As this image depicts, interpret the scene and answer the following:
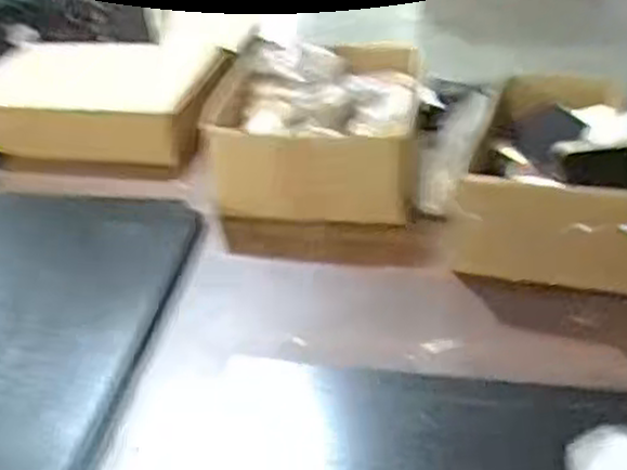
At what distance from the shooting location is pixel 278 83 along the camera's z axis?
114.9 centimetres

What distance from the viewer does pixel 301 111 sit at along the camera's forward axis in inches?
43.93

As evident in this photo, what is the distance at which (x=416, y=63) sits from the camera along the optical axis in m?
1.153

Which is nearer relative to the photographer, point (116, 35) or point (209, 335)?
point (209, 335)

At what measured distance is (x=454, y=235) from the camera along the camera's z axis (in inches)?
37.18

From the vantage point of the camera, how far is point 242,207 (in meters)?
0.988

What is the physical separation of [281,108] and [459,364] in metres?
0.468

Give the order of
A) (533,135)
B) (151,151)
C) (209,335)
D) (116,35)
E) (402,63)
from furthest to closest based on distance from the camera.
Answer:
(116,35) → (151,151) → (402,63) → (533,135) → (209,335)

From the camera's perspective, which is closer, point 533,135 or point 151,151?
point 533,135

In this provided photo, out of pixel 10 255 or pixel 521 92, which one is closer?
pixel 10 255

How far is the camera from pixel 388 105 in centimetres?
106.2

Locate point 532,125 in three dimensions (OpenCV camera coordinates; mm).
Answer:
(267, -135, 1036)

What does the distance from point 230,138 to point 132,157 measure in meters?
0.474

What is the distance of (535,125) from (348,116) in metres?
0.236

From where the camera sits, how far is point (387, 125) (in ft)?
3.476

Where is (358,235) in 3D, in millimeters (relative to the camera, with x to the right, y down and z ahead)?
(54, 1, 992)

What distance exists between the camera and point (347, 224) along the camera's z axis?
99.4cm

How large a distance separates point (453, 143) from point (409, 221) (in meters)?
0.107

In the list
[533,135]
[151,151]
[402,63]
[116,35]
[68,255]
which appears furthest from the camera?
[116,35]

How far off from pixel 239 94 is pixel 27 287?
40.0cm

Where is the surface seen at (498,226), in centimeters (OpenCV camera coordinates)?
(20.1, -0.9, 91.8)

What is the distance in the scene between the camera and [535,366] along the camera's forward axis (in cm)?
79.4

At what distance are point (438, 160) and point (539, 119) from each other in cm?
14.0
